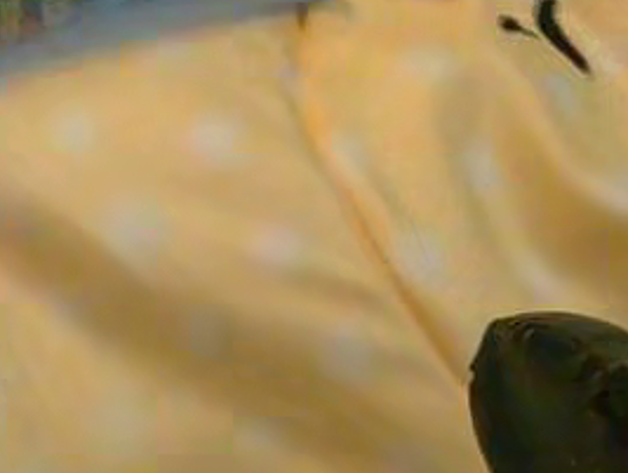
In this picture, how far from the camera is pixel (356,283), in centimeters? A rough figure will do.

20

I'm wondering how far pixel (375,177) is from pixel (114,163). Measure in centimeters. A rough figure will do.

6

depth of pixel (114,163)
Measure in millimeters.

211

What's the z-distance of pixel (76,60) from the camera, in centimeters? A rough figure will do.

22

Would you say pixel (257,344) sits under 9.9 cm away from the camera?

No

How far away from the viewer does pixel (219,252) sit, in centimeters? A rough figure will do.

20

